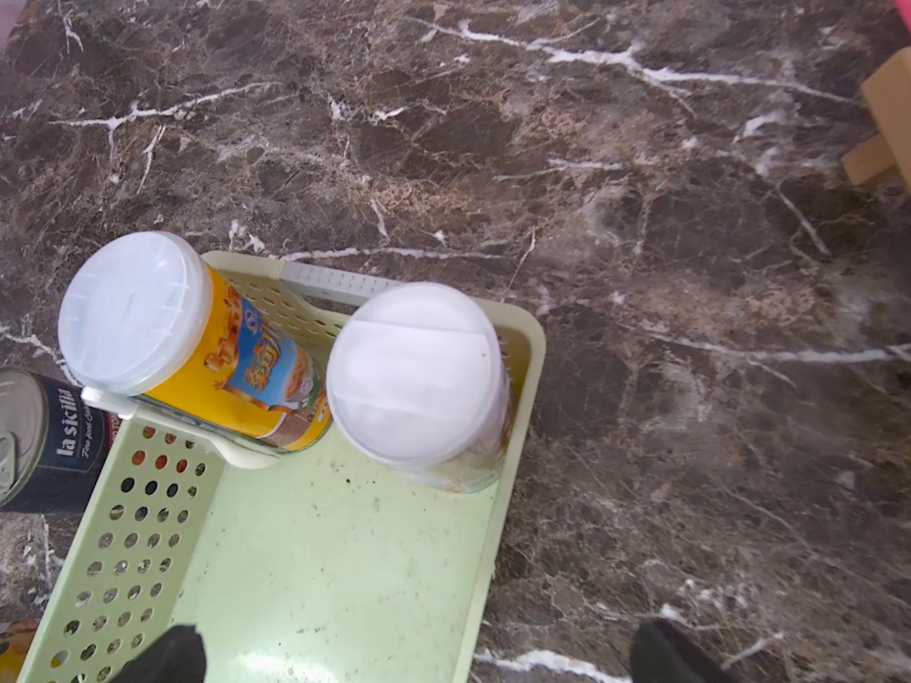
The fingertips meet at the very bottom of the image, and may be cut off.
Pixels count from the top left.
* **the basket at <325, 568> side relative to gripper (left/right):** left
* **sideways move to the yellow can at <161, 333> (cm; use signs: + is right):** -9.9
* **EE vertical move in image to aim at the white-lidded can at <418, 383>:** up
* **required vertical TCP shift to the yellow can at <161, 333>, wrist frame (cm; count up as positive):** 3.1
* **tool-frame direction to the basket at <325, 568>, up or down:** down
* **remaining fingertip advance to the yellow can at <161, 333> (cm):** 10.3
